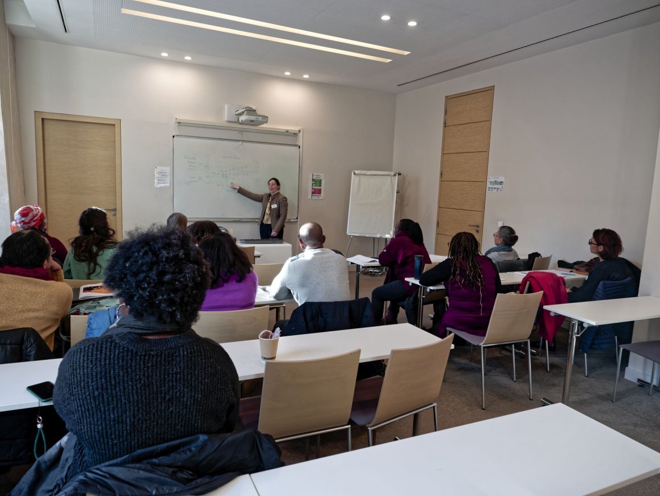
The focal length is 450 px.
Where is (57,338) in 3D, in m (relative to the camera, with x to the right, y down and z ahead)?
(-1.77, 0.59, 2.92)

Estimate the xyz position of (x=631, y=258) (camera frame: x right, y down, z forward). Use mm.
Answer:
(3042, 103, 4557)

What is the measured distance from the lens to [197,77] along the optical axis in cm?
654

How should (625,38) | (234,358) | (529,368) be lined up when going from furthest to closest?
(625,38) → (529,368) → (234,358)

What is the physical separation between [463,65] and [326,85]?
233 centimetres

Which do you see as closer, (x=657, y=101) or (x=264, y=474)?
(x=264, y=474)

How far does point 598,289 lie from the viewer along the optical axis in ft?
12.5

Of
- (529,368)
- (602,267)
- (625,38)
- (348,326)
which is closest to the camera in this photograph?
(348,326)

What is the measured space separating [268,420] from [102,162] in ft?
18.4

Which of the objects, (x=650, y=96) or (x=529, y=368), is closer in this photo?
(x=529, y=368)

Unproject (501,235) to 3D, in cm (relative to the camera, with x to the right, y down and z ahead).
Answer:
(181, -13, 476)

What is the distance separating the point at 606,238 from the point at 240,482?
3.91 m

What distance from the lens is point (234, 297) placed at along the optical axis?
255 cm

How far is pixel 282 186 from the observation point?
728 cm

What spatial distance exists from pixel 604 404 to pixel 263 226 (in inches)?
201

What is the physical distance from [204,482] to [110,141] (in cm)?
616

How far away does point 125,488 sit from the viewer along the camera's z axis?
3.20 feet

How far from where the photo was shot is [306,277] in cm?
289

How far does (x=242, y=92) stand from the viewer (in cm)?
684

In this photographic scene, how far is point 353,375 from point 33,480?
1.12m

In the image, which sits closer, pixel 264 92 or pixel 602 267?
pixel 602 267

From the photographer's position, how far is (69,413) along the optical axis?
3.52 feet

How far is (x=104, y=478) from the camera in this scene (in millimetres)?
981
